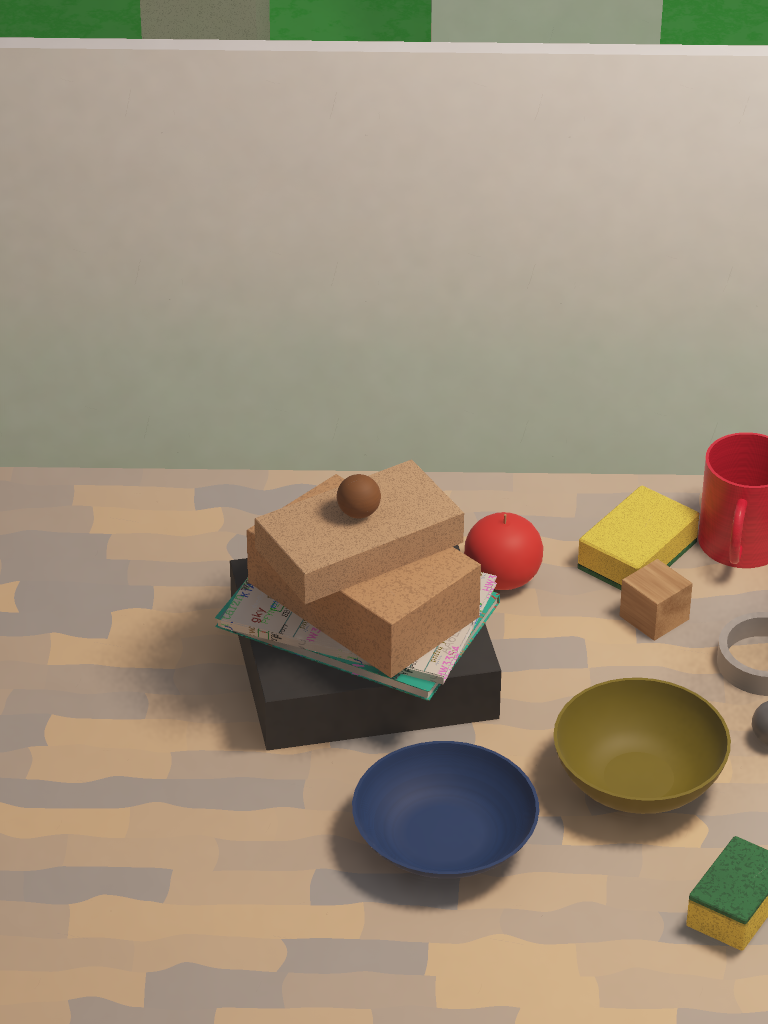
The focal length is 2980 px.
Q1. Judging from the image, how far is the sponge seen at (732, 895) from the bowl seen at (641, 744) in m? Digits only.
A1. 0.23

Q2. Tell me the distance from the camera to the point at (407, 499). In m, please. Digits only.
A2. 2.71

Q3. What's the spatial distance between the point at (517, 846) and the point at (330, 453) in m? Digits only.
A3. 0.78

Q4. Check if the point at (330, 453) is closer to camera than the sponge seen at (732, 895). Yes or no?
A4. No

